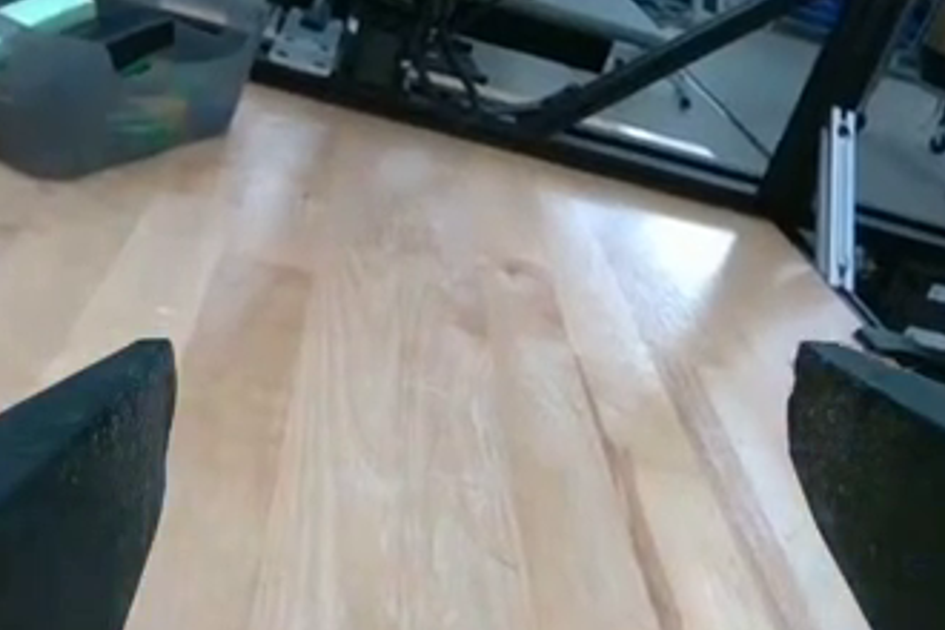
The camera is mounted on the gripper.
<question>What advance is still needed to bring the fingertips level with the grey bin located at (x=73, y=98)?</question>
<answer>0.37 m</answer>
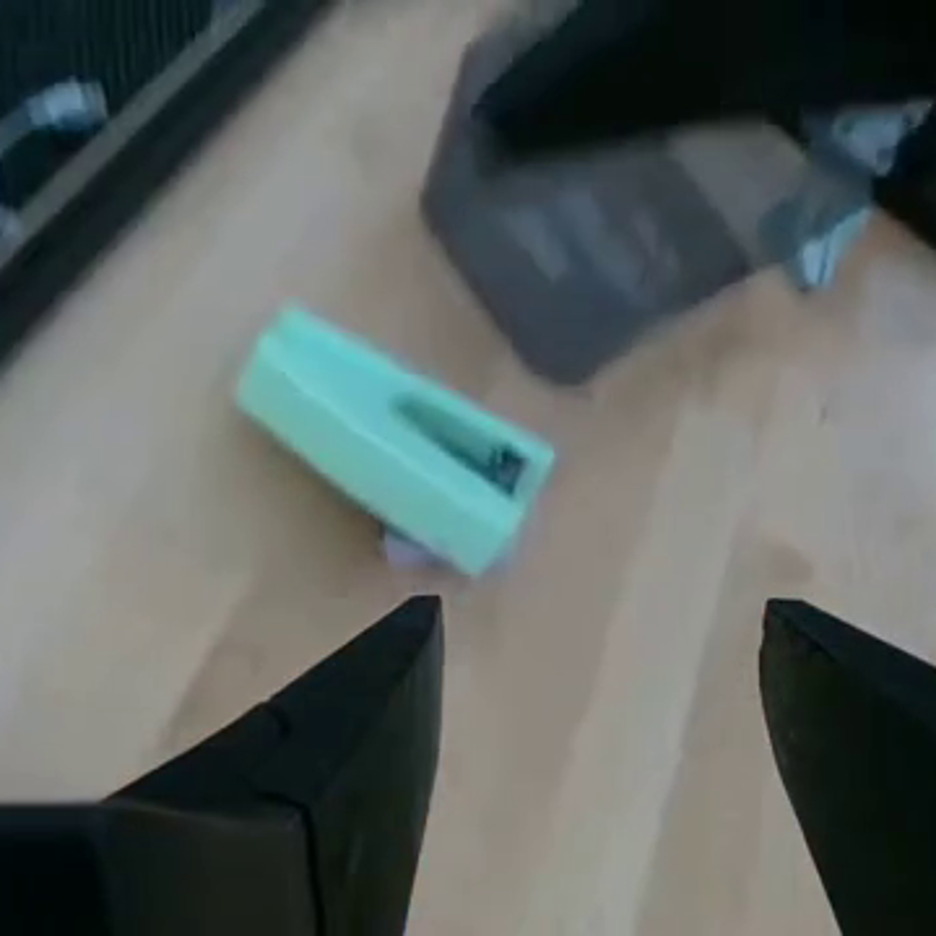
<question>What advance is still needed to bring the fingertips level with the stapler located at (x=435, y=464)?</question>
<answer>0.19 m</answer>
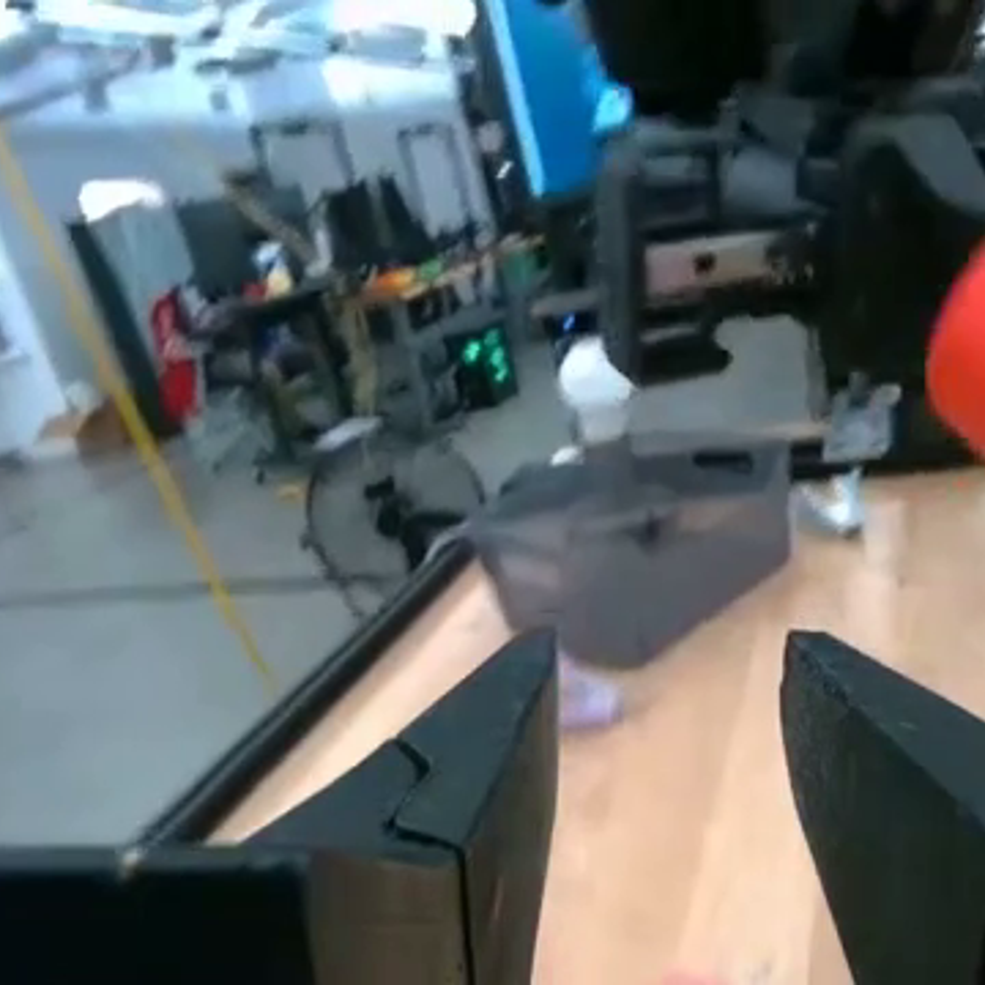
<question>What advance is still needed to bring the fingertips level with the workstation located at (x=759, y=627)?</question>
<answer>0.37 m</answer>
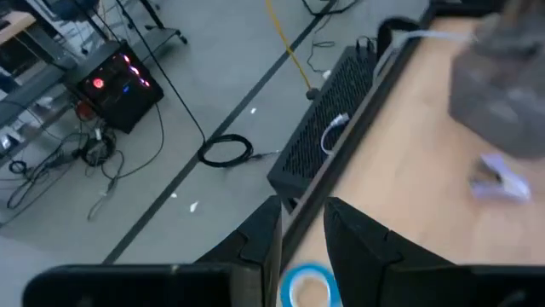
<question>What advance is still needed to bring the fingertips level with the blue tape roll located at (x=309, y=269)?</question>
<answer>0.14 m</answer>
